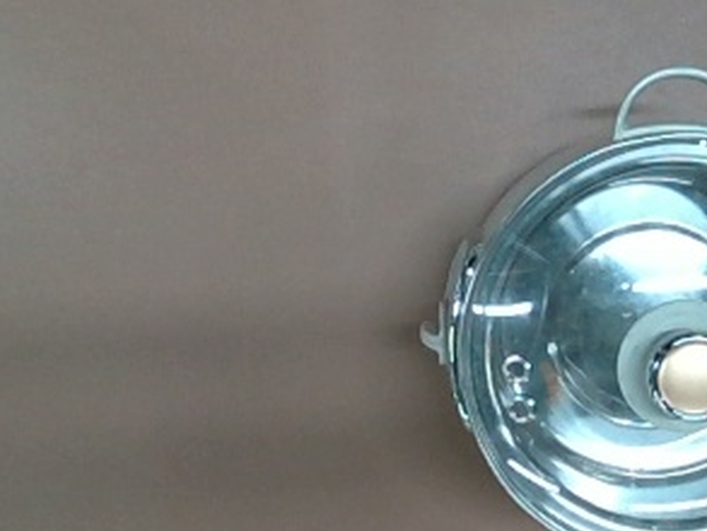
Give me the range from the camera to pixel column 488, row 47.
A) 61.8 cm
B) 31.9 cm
A
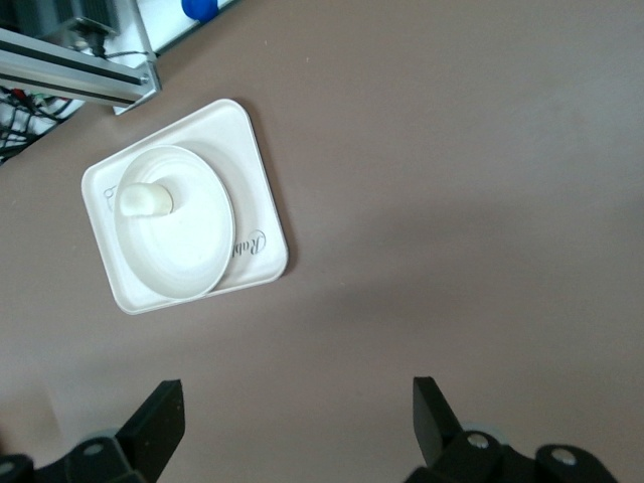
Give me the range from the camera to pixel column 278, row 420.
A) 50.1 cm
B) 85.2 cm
A
